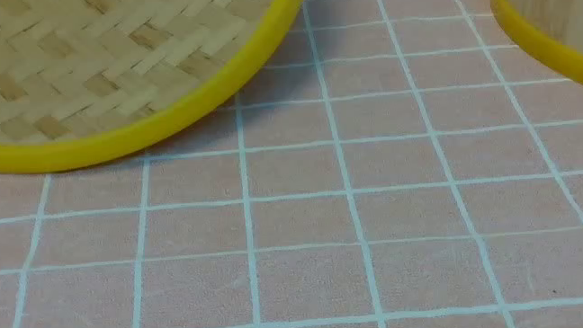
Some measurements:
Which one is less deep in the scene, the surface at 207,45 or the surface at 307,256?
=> surface at 307,256
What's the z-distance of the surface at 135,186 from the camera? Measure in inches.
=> 14.6
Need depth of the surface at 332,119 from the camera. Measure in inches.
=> 16.3
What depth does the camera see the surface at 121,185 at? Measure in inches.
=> 14.6
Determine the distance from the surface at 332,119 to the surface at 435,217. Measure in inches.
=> 3.4
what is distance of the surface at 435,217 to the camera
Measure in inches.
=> 13.9
